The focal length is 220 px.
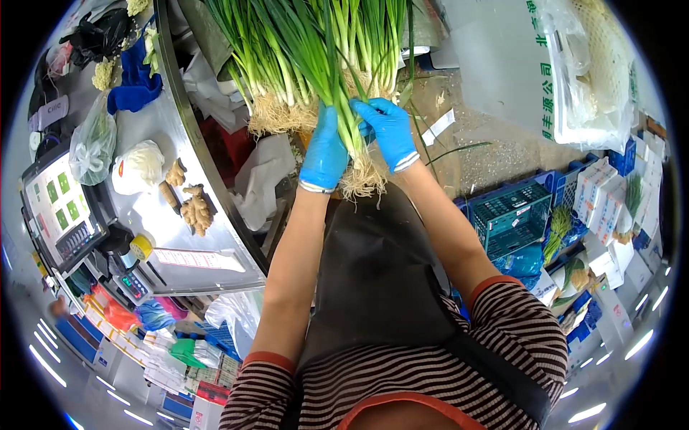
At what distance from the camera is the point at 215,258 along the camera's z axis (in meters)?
0.594

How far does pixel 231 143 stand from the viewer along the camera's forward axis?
0.768 metres

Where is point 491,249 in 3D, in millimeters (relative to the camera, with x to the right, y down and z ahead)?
(1205, 289, 1437)

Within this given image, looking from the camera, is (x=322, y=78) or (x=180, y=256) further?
(x=180, y=256)

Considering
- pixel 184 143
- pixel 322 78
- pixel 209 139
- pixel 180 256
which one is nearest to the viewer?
pixel 322 78

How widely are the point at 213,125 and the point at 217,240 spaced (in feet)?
2.128

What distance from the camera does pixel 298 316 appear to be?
1.062 ft

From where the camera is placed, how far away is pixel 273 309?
0.318m

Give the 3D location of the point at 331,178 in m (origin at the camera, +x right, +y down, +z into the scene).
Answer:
(-0.014, -0.058, 0.363)

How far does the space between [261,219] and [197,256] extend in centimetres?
27.1

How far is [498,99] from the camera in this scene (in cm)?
101.5

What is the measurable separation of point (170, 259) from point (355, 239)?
66.4cm

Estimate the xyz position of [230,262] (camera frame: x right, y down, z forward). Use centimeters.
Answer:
(-32.9, 14.9, 59.6)

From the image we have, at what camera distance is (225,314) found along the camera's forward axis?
2.520 feet

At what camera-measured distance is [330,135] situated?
33.3 cm

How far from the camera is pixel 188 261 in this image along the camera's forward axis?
0.610 meters

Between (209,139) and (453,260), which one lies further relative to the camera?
(209,139)

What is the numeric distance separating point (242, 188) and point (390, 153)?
591 millimetres

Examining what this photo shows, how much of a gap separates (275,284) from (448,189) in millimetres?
1405

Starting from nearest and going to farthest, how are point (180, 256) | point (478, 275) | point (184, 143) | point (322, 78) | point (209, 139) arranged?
point (478, 275) < point (322, 78) < point (184, 143) < point (180, 256) < point (209, 139)

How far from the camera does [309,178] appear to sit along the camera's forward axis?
0.358 m

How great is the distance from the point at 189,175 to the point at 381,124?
1.530 feet
